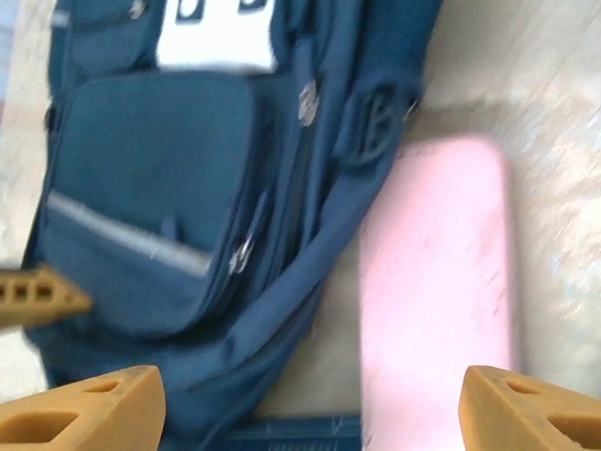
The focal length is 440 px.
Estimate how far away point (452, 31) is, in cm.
22.4
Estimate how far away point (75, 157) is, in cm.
32.6
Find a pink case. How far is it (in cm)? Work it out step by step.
Location: (439, 287)
Edge pixels: (361, 318), (515, 316)
Size in the image = √((515 - 361)² + (318 - 316)²) = 154 px
True size ≈ 6.8 cm
Distance = focal length · true size / size in the image = 440 · 6.8 / 154 = 19.4 cm
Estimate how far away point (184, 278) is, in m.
0.23
